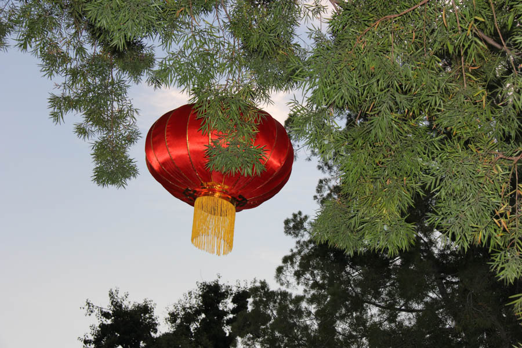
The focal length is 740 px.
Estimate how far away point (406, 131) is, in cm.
228.4
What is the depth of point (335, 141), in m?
2.30
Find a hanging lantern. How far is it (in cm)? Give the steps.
Position in the image: (209, 185)
Endpoints: (146, 144), (269, 198)
Size in the image = sqrt((269 - 146)**2 + (198 - 144)**2) = 134 px
Physical size ~ 45.0 cm
Depth = focal length * physical size / size in the image = 740 * 45.0 / 134 = 248.5 cm
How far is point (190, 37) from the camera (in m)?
2.28
